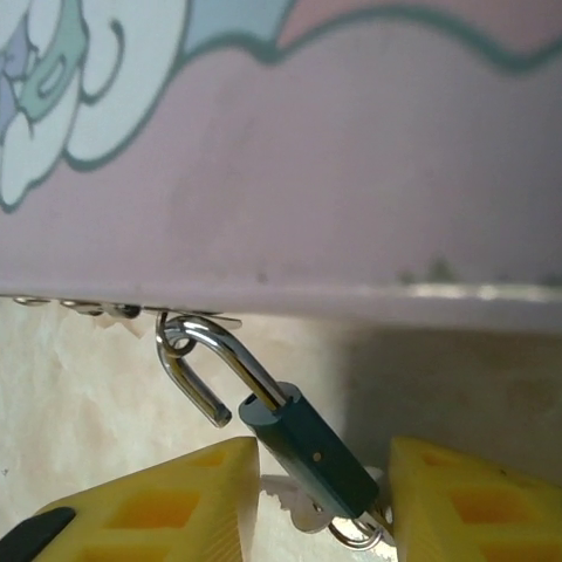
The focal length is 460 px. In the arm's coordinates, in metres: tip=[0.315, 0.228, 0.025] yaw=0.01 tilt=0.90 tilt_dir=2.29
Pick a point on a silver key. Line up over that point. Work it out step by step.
Silver key: at (299, 506)
Going straight down, the gripper lands at: (325, 459)
Error right in the image ≈ -0.018 m
Error up in the image ≈ -0.015 m
Image right, in the arm's axes = (cos(yaw), sin(yaw)) = (cos(0.01), sin(0.01)) = (1.000, 0.010)
Image up, in the arm's axes = (-sin(yaw), cos(yaw)) = (-0.010, 1.000)
Move = error right * image right + error up * image up = -0.018 * (1.000, 0.010) + (-0.015) * (-0.010, 1.000) = (-0.018, -0.015) m
Goal = tip + move = (0.315, 0.228) + (-0.018, -0.015) = (0.297, 0.213) m
Length of the move = sqrt((-0.018)^2 + (-0.015)^2) = 0.023 m
Lined up before the move (within 0.02 m)? 0.023 >= 0.02, so no
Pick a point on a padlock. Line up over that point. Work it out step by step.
Padlock: at (305, 451)
Going straight down, the gripper lands at: (325, 459)
Error right in the image ≈ 0.007 m (as if seen from straight overhead; perspective puts the point's pixel left of the landing spot)
Error up in the image ≈ 0.005 m
Image right, in the arm's axes = (cos(yaw), sin(yaw)) = (cos(0.01), sin(0.01)) = (1.000, 0.010)
Image up, in the arm's axes = (-sin(yaw), cos(yaw)) = (-0.010, 1.000)
Move = error right * image right + error up * image up = 0.007 * (1.000, 0.010) + 0.005 * (-0.010, 1.000) = (0.007, 0.005) m
Goal = tip + move = (0.315, 0.228) + (0.007, 0.005) = (0.322, 0.233) m
Length of the move = sqrt(0.007^2 + 0.005^2) = 0.009 m
Lined up before the move (within 0.02 m)? 0.009 < 0.02, so yes
